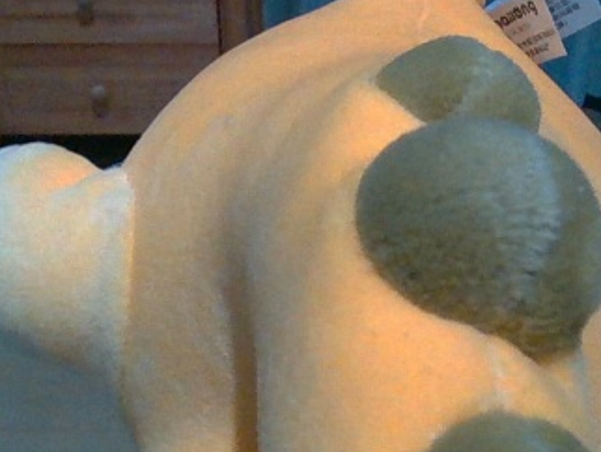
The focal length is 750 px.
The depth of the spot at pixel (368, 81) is 8.6 cm.
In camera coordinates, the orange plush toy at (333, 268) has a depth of 7.1 cm.
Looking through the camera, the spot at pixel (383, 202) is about 6.9 cm away.
